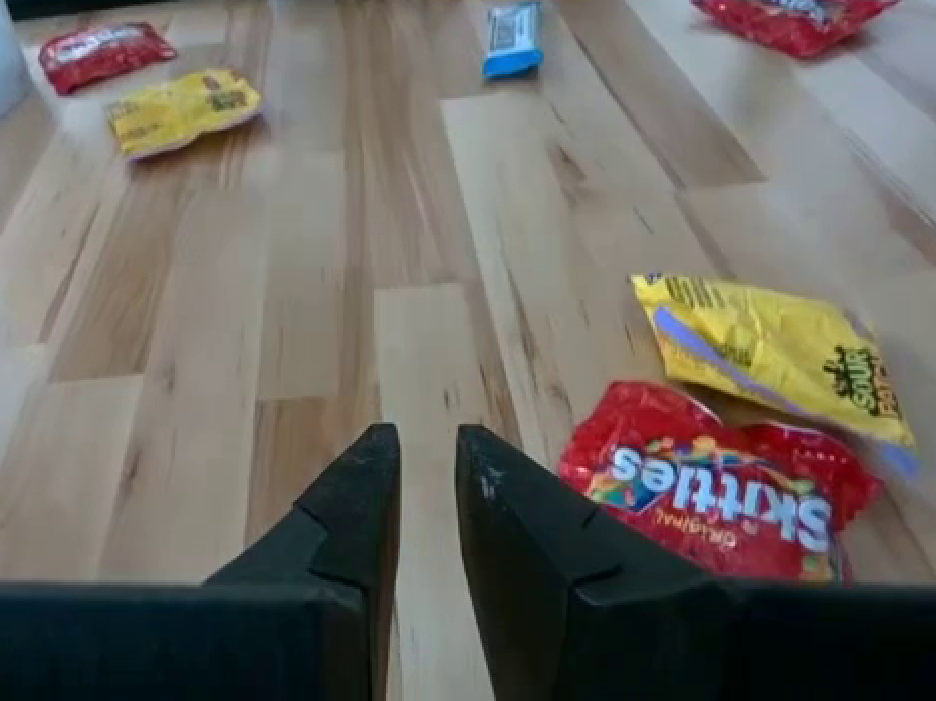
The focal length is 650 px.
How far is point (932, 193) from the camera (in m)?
0.265
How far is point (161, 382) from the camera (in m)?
0.241
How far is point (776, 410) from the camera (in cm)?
20.4
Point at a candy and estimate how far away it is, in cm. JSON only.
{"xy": [744, 497], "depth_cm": 17.2}
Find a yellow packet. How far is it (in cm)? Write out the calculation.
Position in the image: (199, 105)
Edge pixels: (115, 133), (252, 88)
Size in pixels = sqrt((252 - 115)^2 + (133 - 88)^2) = 144 px
Physical size ≈ 8.1 cm
Distance from the camera = focal length * physical size / size in pixels = 650 * 8.1 / 144 = 36.6 cm
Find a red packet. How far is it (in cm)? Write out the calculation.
Position in the image: (93, 55)
Edge pixels: (45, 71), (155, 34)
Size in pixels = sqrt((155 - 45)^2 + (71 - 34)^2) = 116 px
Physical size ≈ 7.6 cm
Distance from the camera = focal length * physical size / size in pixels = 650 * 7.6 / 116 = 42.6 cm
